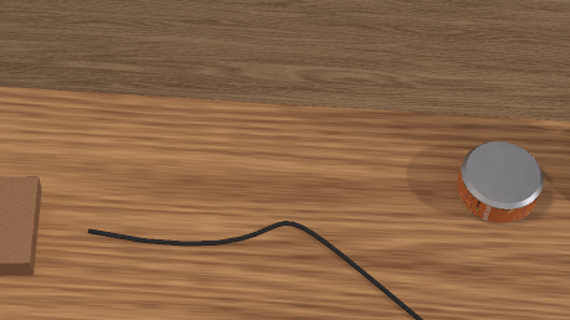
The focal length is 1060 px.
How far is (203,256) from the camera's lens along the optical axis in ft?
3.419

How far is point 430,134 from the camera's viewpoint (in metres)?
1.140

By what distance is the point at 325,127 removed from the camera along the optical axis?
114.1cm

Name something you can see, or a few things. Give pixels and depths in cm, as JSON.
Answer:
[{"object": "can", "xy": [499, 181], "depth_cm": 106.4}, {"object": "box", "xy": [4, 226], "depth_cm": 102.7}]

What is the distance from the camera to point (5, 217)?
103.3 centimetres

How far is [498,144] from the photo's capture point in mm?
1091

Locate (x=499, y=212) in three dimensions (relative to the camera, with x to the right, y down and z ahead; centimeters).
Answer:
(21.6, 5.3, 105.6)

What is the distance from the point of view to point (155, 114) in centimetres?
114.2

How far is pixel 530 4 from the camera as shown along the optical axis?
2502mm

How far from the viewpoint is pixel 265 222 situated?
106.7 centimetres
